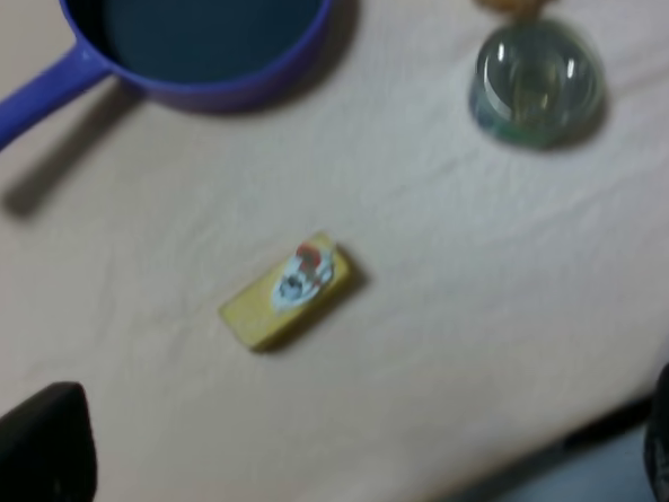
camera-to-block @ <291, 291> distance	0.322 meters
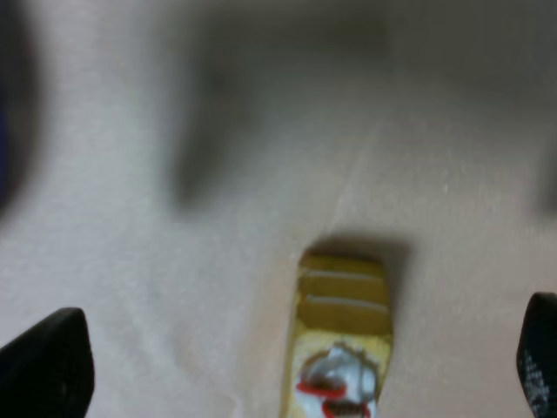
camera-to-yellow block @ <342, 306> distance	0.140 meters
